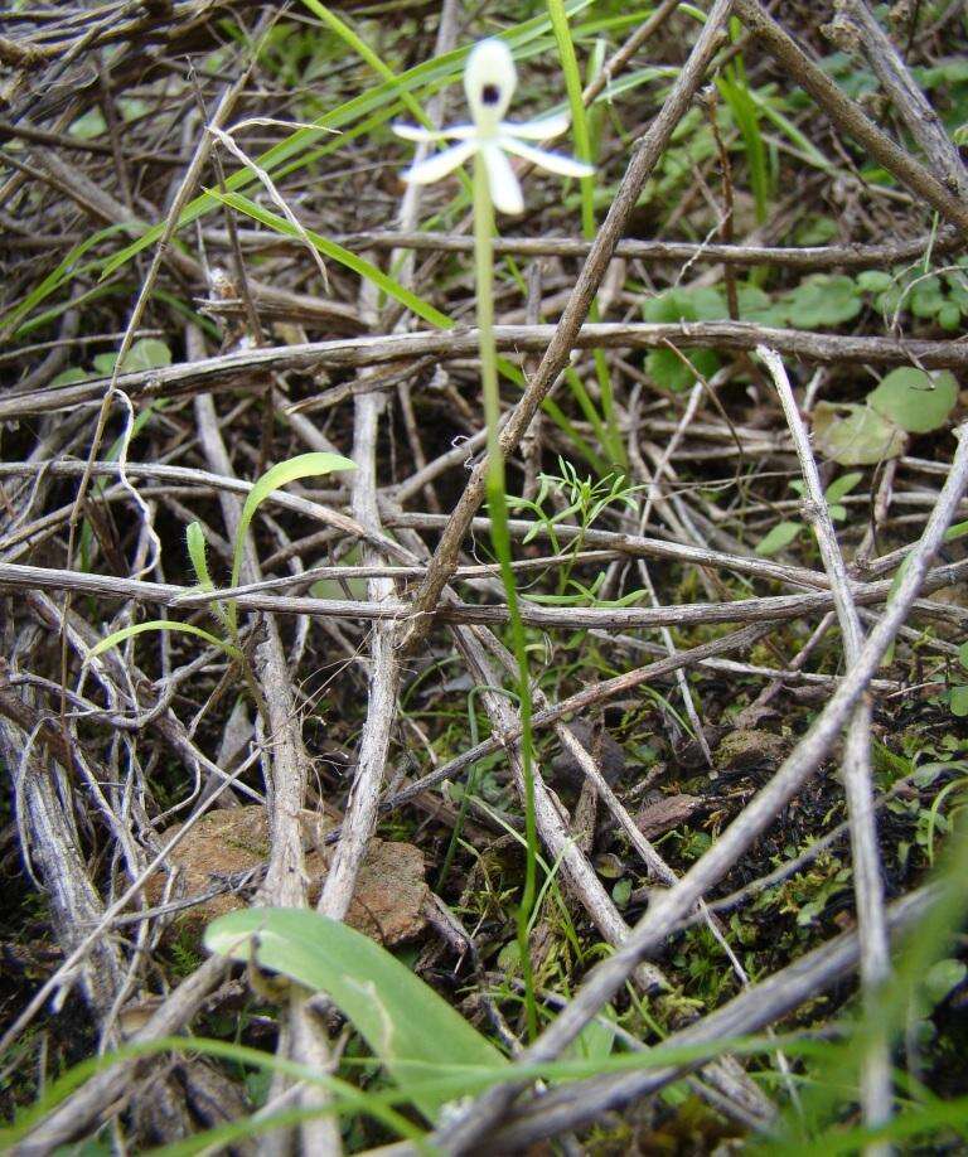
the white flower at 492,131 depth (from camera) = 16.3cm.
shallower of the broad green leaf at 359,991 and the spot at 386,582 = The broad green leaf at 359,991.
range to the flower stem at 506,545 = 17.3cm.
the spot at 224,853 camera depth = 23.0cm.
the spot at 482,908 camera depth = 22.4cm.
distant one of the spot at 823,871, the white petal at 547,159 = The spot at 823,871.
